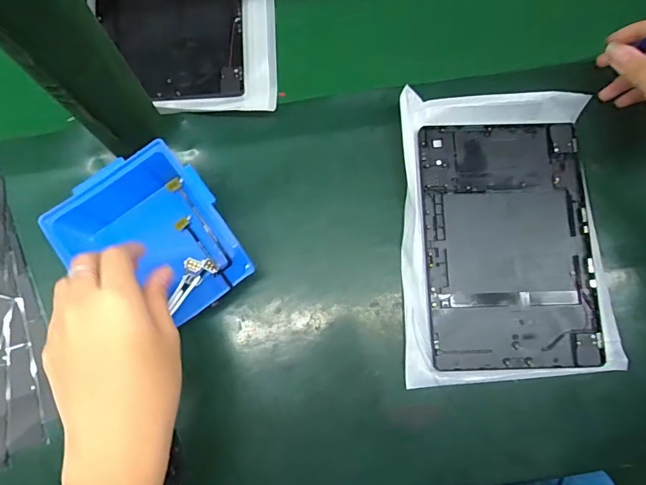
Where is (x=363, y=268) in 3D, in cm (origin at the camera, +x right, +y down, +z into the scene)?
(3.9, 2.5, 39.8)

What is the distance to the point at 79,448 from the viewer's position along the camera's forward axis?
23.4cm

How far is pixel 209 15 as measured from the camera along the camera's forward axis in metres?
0.464

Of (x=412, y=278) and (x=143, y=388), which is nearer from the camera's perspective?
(x=143, y=388)

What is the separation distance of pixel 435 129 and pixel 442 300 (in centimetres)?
16.9

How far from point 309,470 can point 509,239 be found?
0.283m

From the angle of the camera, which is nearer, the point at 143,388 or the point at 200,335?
the point at 143,388

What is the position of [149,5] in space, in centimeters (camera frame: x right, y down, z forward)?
(-18.6, -25.1, 46.3)

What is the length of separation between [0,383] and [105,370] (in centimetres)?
21.0

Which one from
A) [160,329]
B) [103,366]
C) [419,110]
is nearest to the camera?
[103,366]

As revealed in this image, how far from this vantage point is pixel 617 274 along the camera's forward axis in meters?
0.397

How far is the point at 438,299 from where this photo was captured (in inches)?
15.27

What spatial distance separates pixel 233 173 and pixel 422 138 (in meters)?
0.191

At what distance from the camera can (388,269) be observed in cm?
39.9

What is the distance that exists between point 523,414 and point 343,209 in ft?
0.822

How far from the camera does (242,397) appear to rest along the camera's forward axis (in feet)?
1.229

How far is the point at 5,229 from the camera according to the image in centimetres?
39.8

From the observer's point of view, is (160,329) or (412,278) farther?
(412,278)

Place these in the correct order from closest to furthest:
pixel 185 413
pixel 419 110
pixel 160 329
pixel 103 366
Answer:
pixel 103 366
pixel 160 329
pixel 185 413
pixel 419 110

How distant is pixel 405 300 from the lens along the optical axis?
1.278 ft

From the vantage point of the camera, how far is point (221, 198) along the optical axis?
408 millimetres

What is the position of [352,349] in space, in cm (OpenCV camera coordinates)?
(2.7, 9.9, 37.9)

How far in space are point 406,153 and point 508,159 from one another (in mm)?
104
